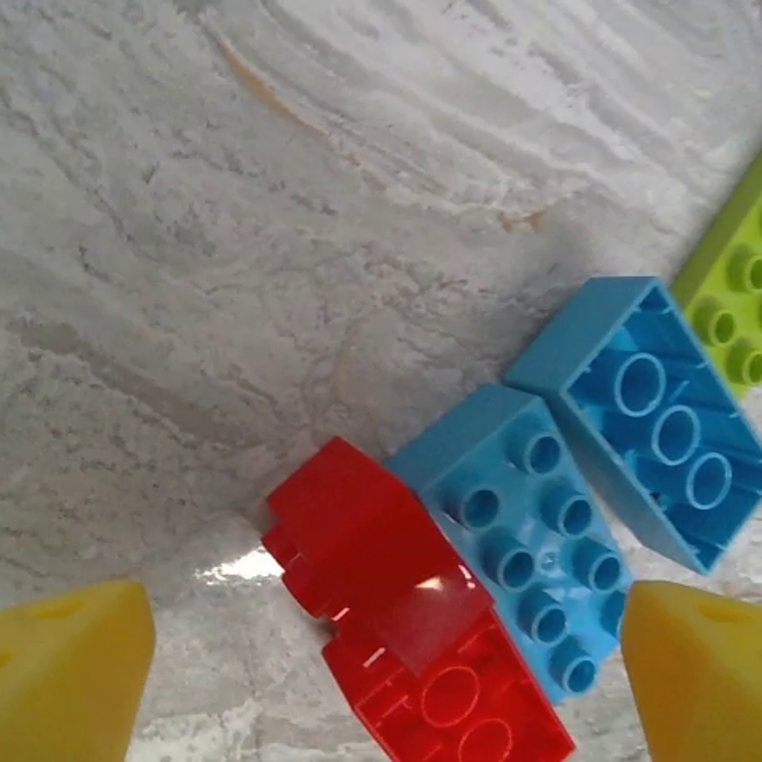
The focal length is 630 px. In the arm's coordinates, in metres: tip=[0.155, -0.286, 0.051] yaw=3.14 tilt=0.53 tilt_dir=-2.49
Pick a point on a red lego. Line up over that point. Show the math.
Red lego: pixel (357, 546)
Spot straight below the gripper: (370, 598)
Offset right in the image ≈ -0.002 m
Offset up in the image ≈ 0.009 m
Image right, in the arm's axes = (cos(yaw), sin(yaw)) = (cos(3.14), sin(3.14)) = (-1.000, 0.002)
Image up, in the arm's axes = (-sin(yaw), cos(yaw)) = (-0.002, -1.000)
Move = offset right × image right + offset up × image up = -0.002 × (-1.000, 0.002) + 0.009 × (-0.002, -1.000) = (0.002, -0.009) m
New position = tip + move = (0.155, -0.286) + (0.002, -0.009) = (0.157, -0.295) m
Length of the move = √(0.002² + (-0.009)²) = 0.009 m
Lined up before moving (within 0.02 m)? 0.009 < 0.02, so yes
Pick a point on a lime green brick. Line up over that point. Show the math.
Lime green brick: pixel (753, 270)
Spot straight below the gripper: (370, 598)
Offset right in the image ≈ 0.110 m
Offset up in the image ≈ 0.053 m
Image right, in the arm's axes = (cos(yaw), sin(yaw)) = (cos(3.14), sin(3.14)) = (-1.000, 0.002)
Image up, in the arm's axes = (-sin(yaw), cos(yaw)) = (-0.002, -1.000)
Move = offset right × image right + offset up × image up = 0.110 × (-1.000, 0.002) + 0.053 × (-0.002, -1.000) = (-0.110, -0.053) m
New position = tip + move = (0.155, -0.286) + (-0.110, -0.053) = (0.045, -0.339) m
Length of the move = √((-0.110)² + (-0.053)²) = 0.122 m
Lined up before moving (within 0.02 m)? 0.122 ≥ 0.02, so no
